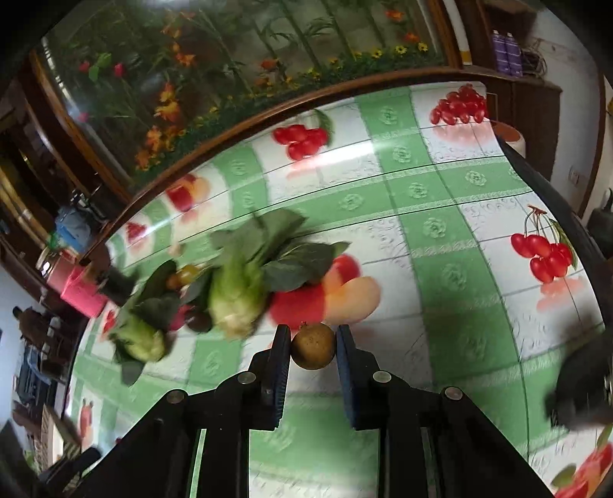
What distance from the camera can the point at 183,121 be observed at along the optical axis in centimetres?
88.8

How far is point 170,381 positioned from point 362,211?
247mm

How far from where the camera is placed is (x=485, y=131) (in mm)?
193

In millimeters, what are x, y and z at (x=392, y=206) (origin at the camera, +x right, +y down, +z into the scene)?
(80, -40, 209)

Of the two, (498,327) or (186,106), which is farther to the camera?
(186,106)

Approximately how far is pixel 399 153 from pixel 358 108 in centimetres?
6.7

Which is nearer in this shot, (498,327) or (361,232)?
(498,327)

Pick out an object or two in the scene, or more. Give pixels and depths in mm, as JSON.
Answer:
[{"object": "brown round fruit", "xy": [313, 346], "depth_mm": 107}, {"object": "bok choy", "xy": [245, 291], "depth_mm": 171}]

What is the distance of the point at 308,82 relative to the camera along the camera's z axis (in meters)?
0.80

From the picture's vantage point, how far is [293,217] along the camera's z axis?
18.5 cm

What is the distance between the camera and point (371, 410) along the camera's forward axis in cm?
6.1

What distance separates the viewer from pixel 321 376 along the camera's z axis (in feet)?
0.44

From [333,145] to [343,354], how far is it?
232mm

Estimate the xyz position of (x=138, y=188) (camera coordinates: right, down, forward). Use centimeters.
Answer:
(-96.2, -37.7, 108.7)

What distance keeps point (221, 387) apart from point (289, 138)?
0.855 feet

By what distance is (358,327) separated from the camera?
14.8 centimetres

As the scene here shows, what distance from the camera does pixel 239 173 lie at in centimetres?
29.5

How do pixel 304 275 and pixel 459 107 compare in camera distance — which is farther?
pixel 459 107
